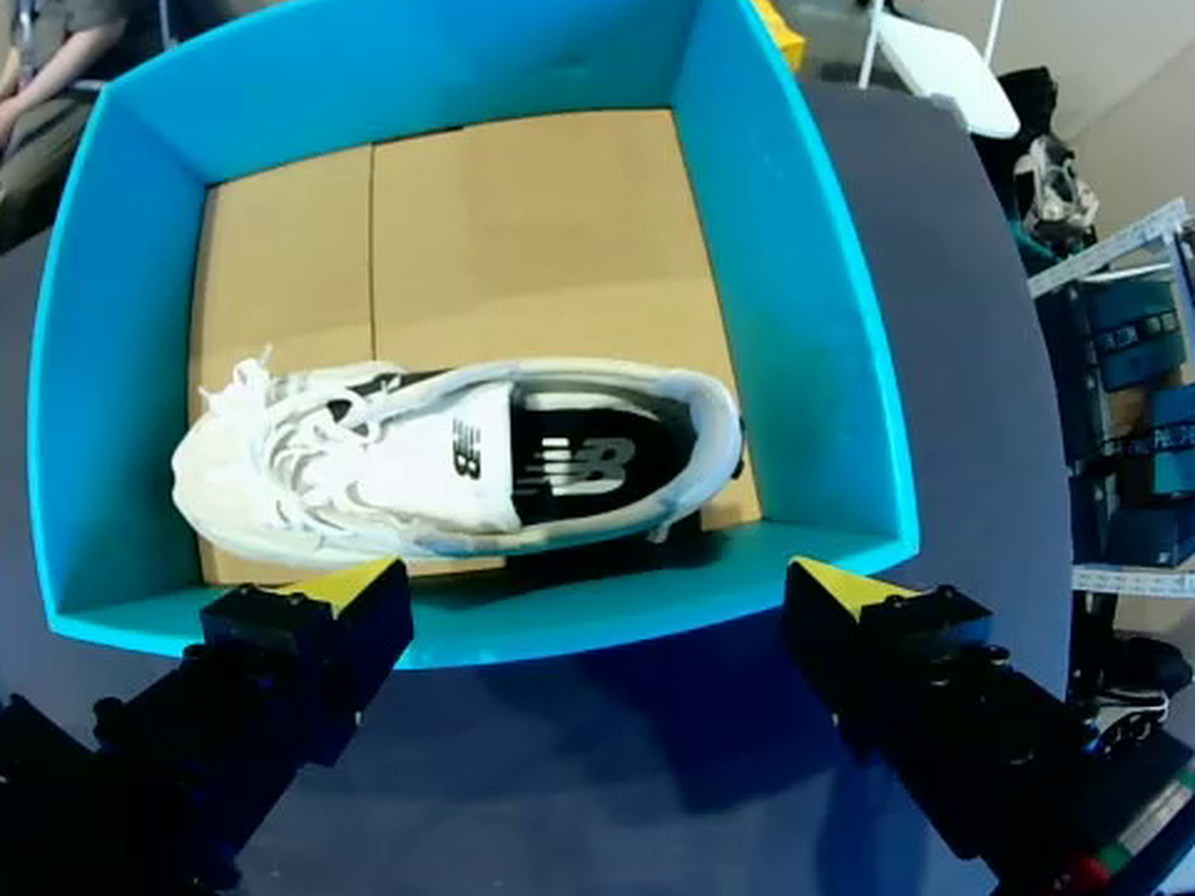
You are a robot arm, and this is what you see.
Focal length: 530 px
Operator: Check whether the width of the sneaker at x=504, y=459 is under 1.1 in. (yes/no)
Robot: no
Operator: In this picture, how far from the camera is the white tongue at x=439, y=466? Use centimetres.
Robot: 18.1 cm
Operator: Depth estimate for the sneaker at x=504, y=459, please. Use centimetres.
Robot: 17.6 cm
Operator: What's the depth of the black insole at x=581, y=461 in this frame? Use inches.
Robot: 9.6 in
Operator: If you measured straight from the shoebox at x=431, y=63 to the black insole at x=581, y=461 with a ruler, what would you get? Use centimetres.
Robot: 24.2 cm
